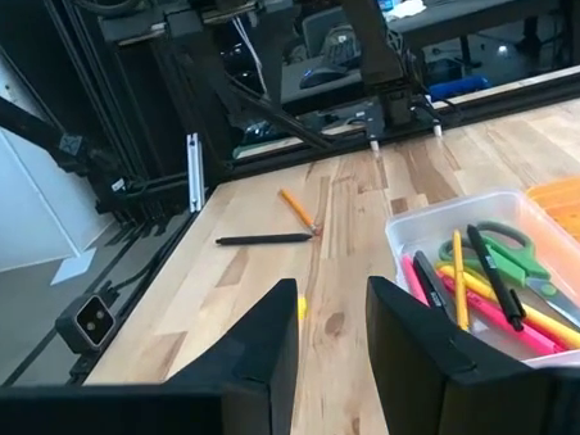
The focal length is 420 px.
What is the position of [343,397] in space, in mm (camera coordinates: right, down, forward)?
(39, 130, 298)

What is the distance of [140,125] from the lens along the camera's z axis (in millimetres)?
3180

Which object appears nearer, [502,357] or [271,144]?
[502,357]

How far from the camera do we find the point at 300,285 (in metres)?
0.436

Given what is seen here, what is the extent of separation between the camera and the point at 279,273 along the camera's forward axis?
46.9cm

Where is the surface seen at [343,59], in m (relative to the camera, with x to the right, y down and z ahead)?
(0.146, -0.432, 1.139)

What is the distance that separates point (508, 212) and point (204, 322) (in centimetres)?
32.4

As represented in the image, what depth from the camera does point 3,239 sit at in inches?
131.03

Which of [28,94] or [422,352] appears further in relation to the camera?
[28,94]

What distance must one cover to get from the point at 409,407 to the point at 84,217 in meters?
3.777

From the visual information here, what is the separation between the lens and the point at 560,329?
275mm

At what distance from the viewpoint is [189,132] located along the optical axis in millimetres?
782

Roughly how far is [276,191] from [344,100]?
0.479 metres

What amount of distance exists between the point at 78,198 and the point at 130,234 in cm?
50.9

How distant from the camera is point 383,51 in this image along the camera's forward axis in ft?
2.064

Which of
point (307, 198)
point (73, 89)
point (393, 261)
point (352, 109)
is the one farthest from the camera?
point (73, 89)

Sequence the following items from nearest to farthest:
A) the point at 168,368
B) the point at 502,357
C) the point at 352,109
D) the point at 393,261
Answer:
1. the point at 502,357
2. the point at 168,368
3. the point at 393,261
4. the point at 352,109

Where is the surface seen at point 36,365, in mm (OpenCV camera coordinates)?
(-1317, 766, 2133)

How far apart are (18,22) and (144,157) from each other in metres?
1.222

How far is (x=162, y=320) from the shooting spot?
0.457m

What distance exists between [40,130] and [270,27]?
66.9 centimetres

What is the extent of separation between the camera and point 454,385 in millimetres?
57

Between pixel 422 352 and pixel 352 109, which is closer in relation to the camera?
pixel 422 352
